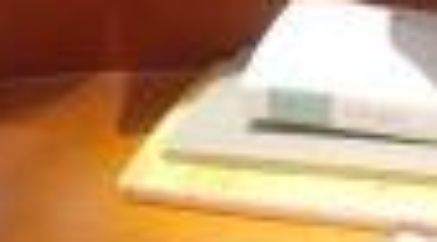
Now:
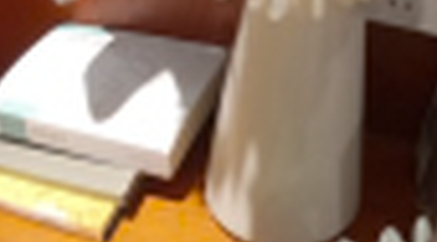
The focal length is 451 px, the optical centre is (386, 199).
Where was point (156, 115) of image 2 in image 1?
out of view
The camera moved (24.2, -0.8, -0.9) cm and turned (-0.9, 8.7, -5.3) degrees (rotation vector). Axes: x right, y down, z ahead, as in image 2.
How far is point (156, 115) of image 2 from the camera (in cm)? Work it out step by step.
In image 1: out of view, so can't triangulate
Depth ≈ 32.5 cm
